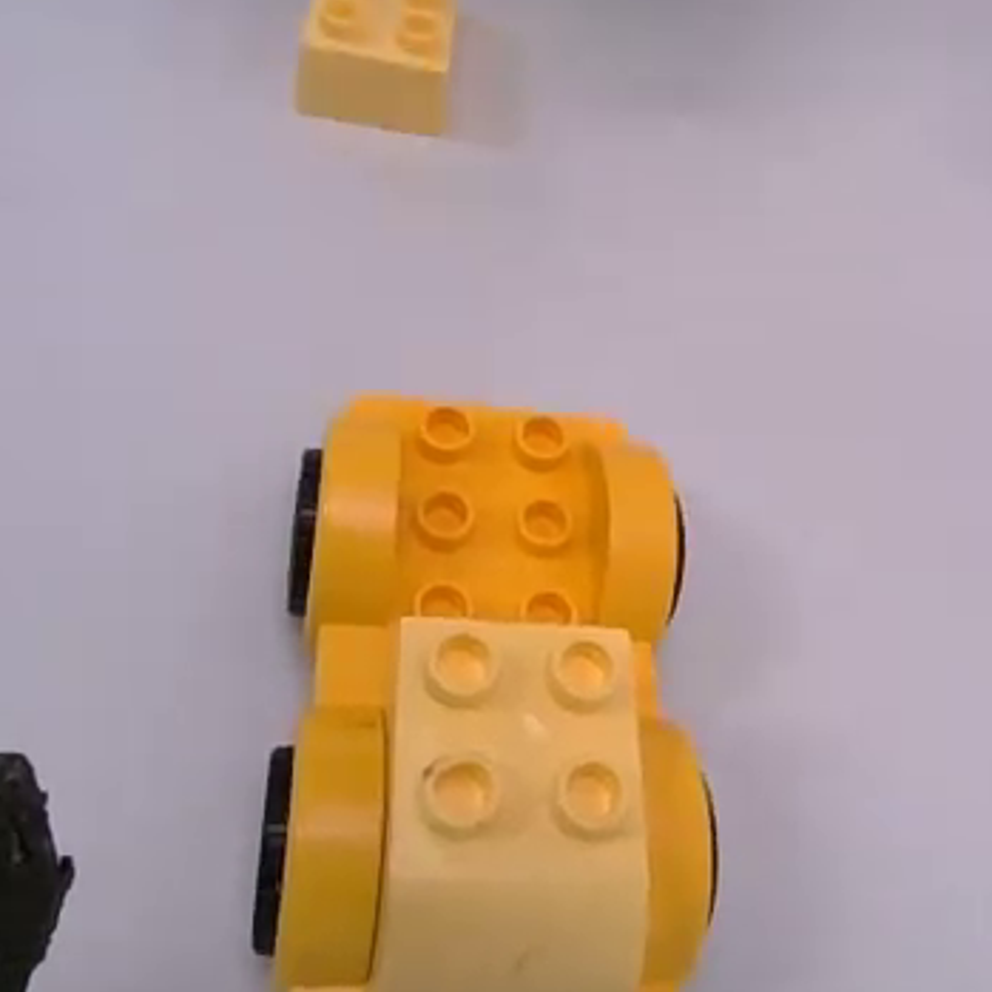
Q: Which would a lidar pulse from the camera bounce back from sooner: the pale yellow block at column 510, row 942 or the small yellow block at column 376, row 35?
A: The pale yellow block.
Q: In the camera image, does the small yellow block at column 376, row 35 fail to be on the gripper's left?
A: No.
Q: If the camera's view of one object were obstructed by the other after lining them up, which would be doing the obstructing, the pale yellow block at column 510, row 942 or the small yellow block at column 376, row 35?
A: The pale yellow block.
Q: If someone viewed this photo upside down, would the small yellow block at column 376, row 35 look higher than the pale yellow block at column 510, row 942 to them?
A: No.
